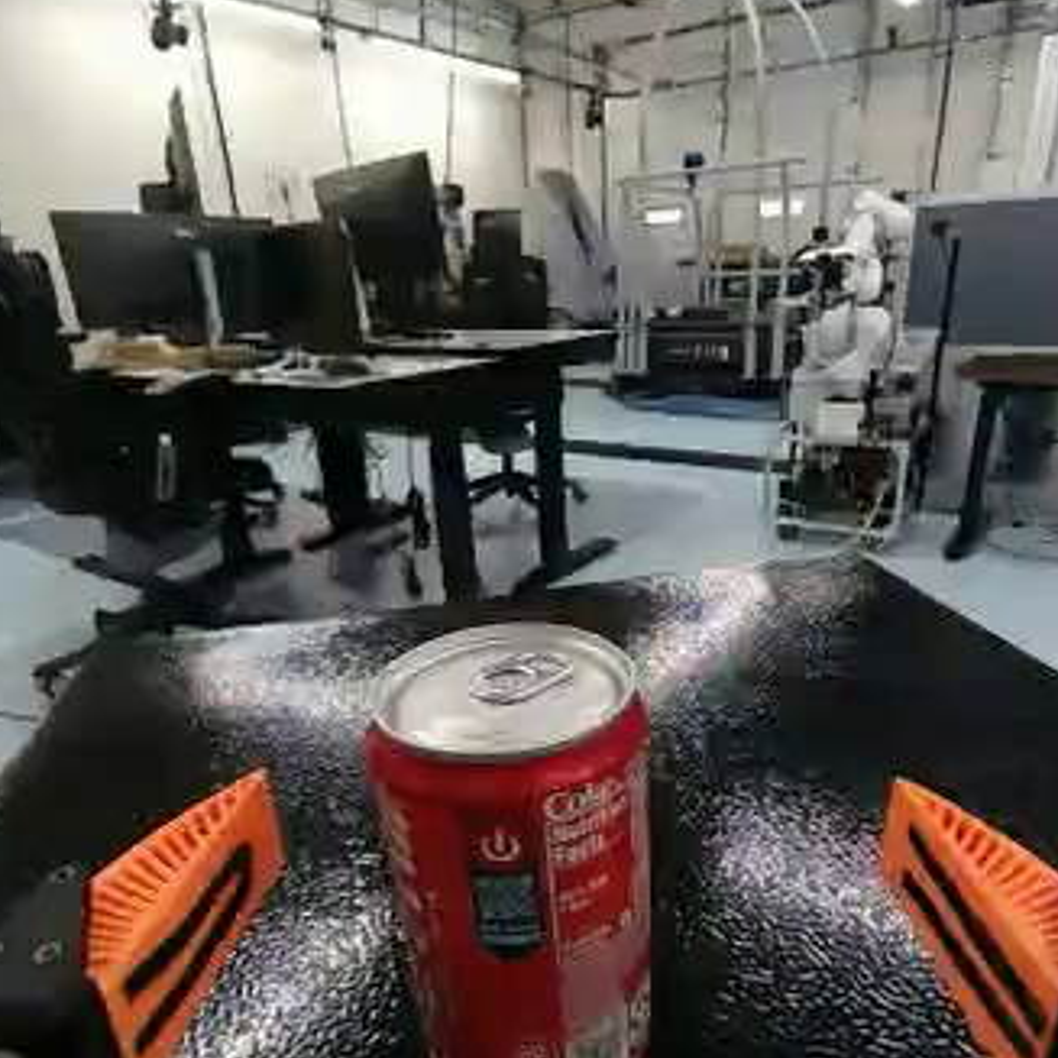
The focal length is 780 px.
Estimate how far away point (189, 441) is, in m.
1.87
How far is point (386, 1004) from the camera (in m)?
0.22
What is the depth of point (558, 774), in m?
0.14
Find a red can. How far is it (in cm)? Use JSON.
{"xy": [506, 739], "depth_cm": 14.5}
